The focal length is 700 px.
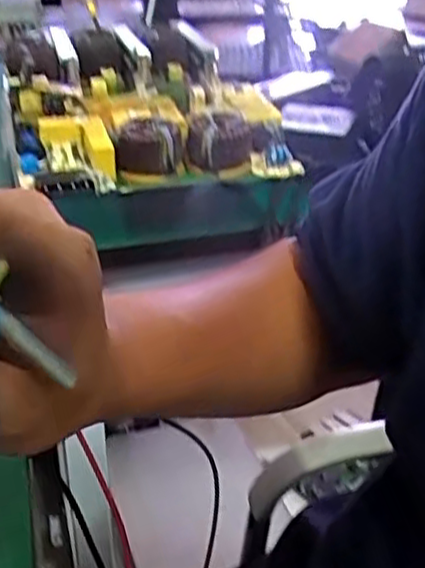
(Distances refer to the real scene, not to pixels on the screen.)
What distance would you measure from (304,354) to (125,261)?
0.694 ft

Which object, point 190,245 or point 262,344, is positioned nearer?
point 262,344

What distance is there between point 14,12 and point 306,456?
1.087 meters

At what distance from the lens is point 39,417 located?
210 mm

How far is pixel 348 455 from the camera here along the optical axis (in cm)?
57.2

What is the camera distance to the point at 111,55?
716 millimetres

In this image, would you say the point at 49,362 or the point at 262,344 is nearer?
the point at 49,362

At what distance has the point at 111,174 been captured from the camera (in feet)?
1.640

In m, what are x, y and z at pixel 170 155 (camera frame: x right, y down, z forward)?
(-0.031, -0.092, 0.514)

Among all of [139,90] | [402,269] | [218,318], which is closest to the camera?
[402,269]

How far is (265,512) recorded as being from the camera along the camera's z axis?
590mm

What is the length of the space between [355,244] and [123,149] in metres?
0.213

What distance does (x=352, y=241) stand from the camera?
1.156ft

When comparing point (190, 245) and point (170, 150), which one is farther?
point (190, 245)

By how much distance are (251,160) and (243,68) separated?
244.8 cm

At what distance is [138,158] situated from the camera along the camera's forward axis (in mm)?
509

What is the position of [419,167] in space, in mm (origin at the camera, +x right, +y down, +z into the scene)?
(83, -46, 293)

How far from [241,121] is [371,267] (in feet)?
0.744

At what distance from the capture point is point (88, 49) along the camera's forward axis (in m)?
0.693

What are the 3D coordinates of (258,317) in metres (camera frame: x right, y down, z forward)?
(0.024, 0.018, 0.377)

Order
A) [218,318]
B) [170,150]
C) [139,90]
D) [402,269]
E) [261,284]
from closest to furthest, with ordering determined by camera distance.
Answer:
1. [402,269]
2. [218,318]
3. [261,284]
4. [170,150]
5. [139,90]

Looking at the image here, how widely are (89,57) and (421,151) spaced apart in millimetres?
479

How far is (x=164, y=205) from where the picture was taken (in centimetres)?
60.7
